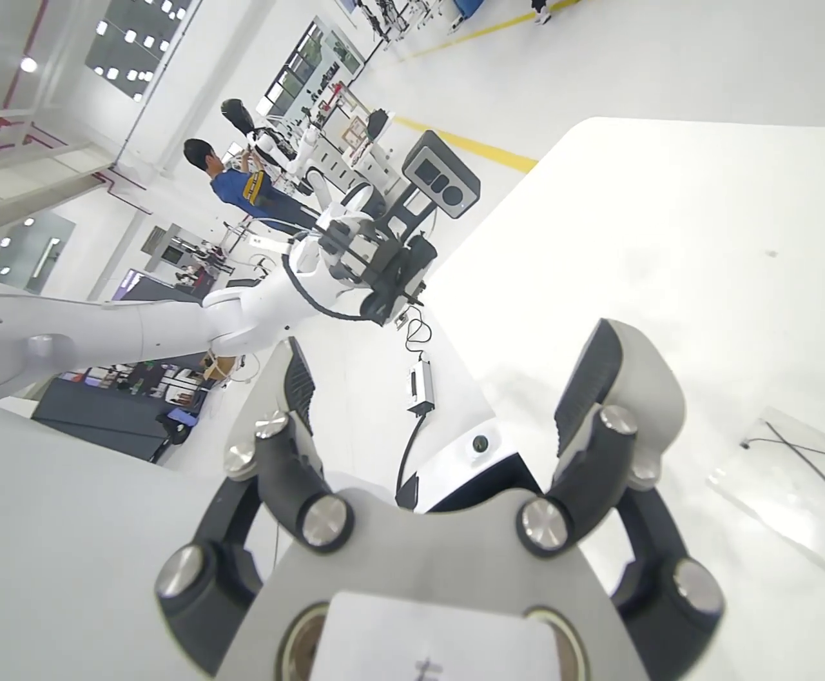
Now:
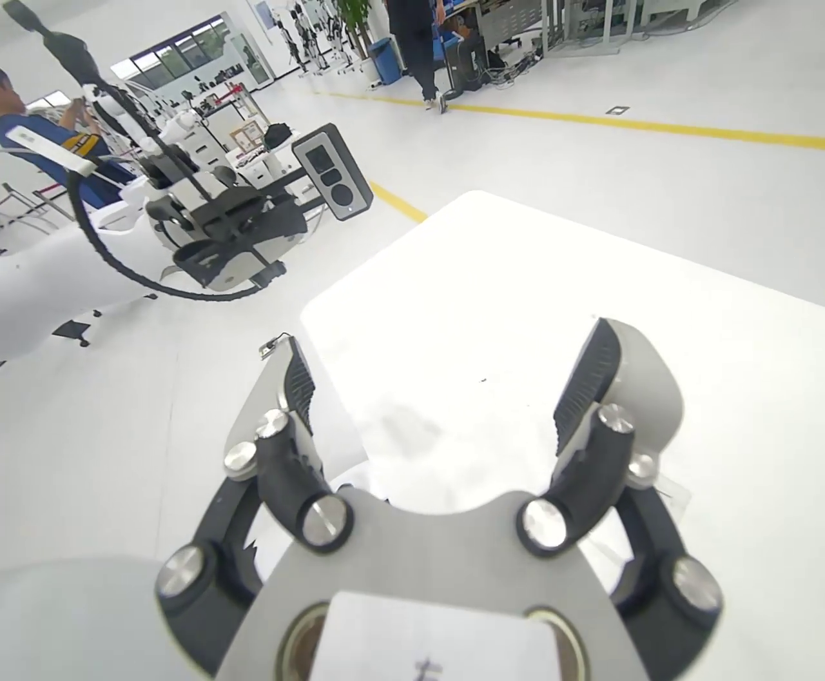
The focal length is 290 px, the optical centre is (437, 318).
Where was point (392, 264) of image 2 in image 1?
[499, 230]
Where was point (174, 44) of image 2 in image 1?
[288, 67]
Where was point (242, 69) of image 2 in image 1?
[338, 66]
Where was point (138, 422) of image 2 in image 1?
[326, 380]
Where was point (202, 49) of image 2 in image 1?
[307, 61]
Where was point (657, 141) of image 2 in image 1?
out of view
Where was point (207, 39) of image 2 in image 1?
[308, 49]
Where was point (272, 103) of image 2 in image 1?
[367, 89]
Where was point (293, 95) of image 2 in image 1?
[382, 73]
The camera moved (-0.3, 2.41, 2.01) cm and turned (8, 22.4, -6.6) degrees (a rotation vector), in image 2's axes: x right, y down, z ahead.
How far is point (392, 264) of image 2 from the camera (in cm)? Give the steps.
In image 1: (499, 230)
Lens distortion: small
Corrected for the turn = (499, 230) rotated by (-8, -22.4, 6.6) degrees = (391, 275)
Disparity in y = 275 − 264 = 11 px
Pixels from centre = 275 − 318 = -43 px
Depth = (focal length × move down − pixels from centre × move ahead) / disparity = (290 × 2.41 − (-43) × 2.01) / 11 = (698.9 − (-86.43)) / 11 = 785.33 / 11 = 71.4 cm
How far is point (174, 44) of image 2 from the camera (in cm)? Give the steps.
In image 1: (288, 67)
Lens distortion: small
Corrected for the turn = (288, 67) rotated by (-8, -22.4, 6.6) degrees = (172, 45)
Disparity in x = 172 − 174 = -2 px, too small to triangulate
Depth by eye ≈ 492.9 cm
